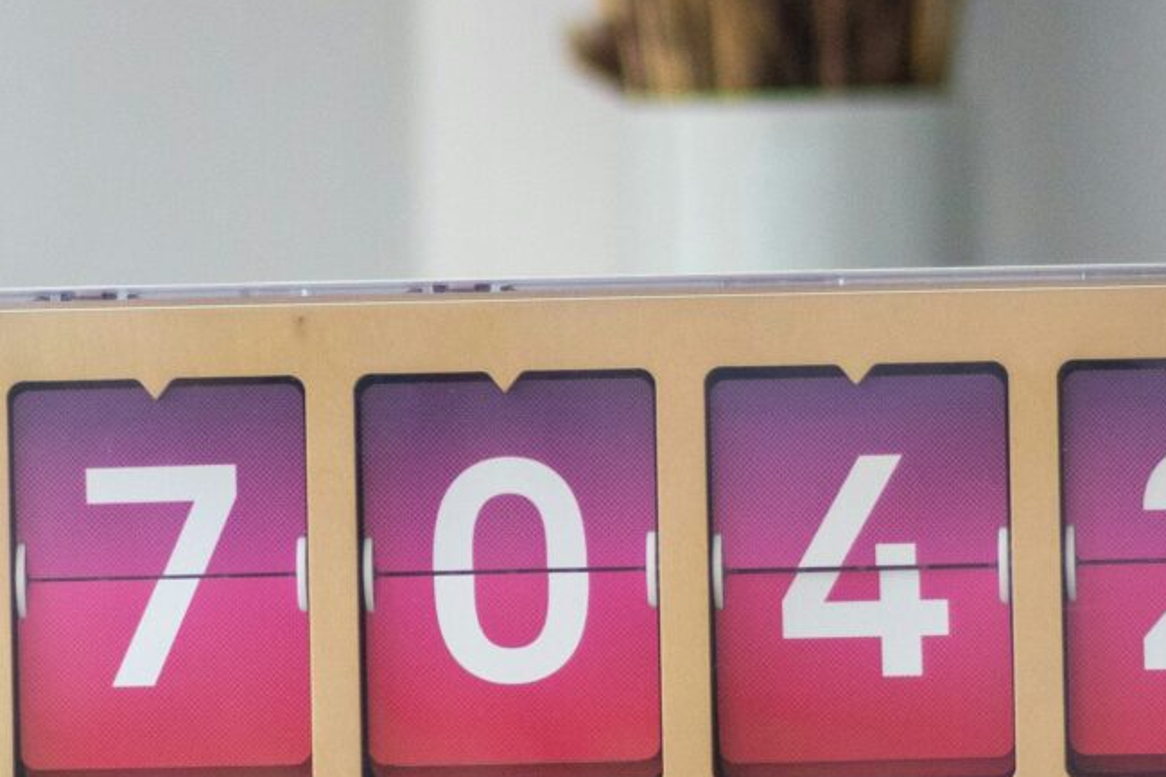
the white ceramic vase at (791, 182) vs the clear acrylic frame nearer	the clear acrylic frame
